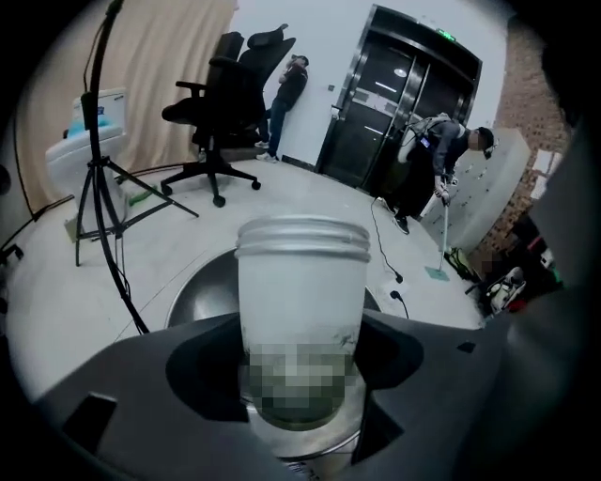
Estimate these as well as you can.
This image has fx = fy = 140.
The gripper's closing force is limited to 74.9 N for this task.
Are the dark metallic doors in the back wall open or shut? The dark metallic doors are shut.
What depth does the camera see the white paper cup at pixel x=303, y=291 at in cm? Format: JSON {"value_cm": 5.9}
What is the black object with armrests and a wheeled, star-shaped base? It is an office chair.
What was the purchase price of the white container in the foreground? The photo cannot show this.
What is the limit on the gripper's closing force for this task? 74.9 N
